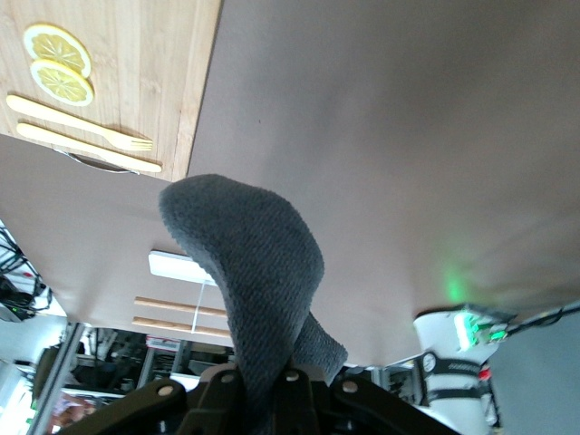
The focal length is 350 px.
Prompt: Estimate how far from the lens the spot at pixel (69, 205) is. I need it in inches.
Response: Approx. 23.6 in

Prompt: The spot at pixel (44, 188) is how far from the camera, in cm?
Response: Approx. 56.5 cm

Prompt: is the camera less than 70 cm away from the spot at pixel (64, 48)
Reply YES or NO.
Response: YES

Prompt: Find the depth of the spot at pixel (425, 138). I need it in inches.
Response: Approx. 16.3 in

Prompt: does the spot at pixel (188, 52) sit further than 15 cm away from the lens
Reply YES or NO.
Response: YES

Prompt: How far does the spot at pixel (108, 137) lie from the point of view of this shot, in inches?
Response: Approx. 17.2 in

